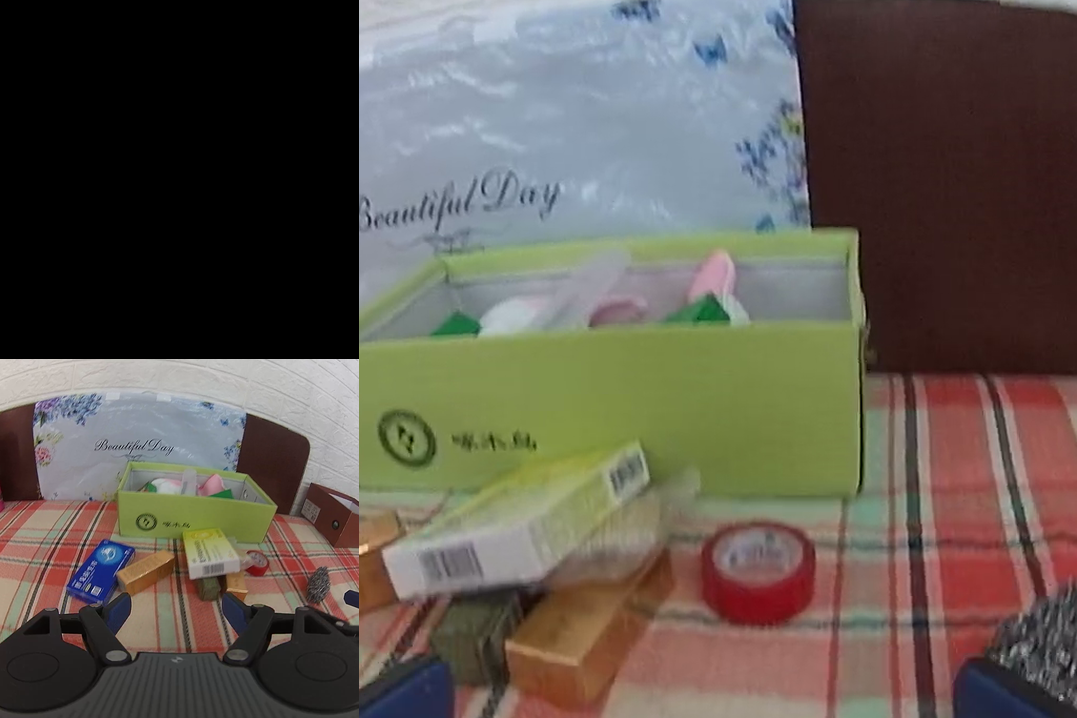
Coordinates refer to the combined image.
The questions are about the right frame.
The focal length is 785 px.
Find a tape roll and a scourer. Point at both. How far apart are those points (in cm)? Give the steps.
Tape roll: at (758, 573), depth ~ 30.5 cm
Scourer: at (1063, 641), depth ~ 22.3 cm
Difference across the image ~ 9.2 cm
Depth difference = 30.5 - 22.3 = 8.2 cm
Straight-line distance = sqrt(difference across the image**2 + depth difference**2) = sqrt(9.2**2 + 8.2**2) = 12.3 cm
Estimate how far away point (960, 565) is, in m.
0.319
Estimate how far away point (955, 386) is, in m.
0.453
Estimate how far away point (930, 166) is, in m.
0.432
